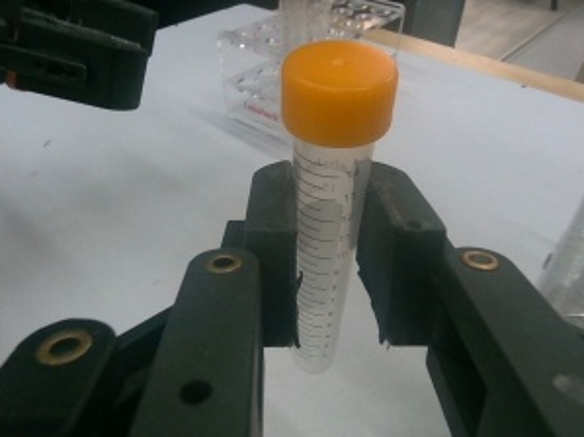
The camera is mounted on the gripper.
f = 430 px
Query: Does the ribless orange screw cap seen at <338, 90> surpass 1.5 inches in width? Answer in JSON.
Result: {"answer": false}
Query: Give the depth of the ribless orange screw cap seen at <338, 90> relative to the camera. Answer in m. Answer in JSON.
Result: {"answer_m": 0.061}
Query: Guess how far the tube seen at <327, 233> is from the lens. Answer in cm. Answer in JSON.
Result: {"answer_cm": 8.4}
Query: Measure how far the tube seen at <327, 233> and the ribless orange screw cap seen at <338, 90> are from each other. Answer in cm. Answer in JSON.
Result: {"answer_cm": 3.2}
